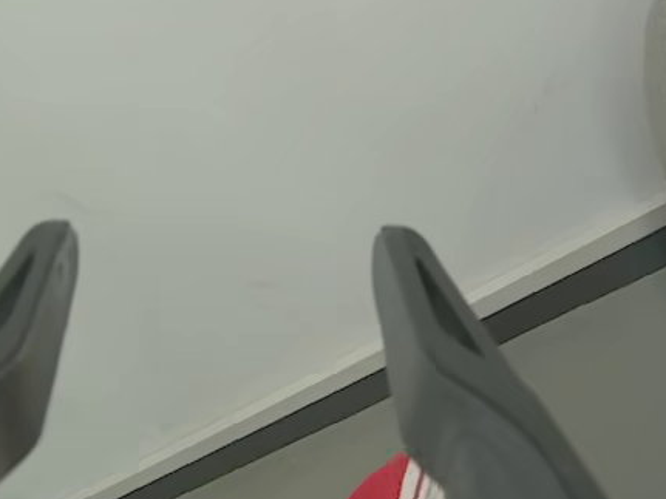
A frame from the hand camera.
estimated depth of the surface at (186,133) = 61.5cm.
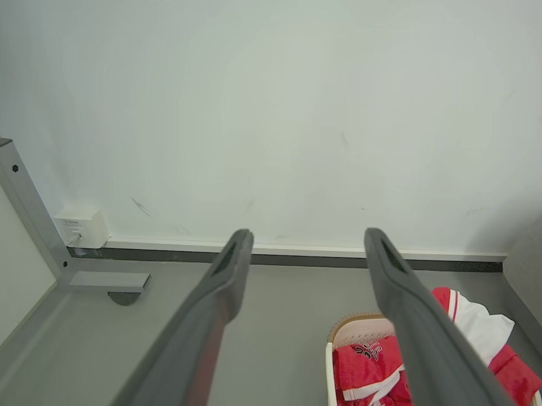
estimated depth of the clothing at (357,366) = 42.0cm.
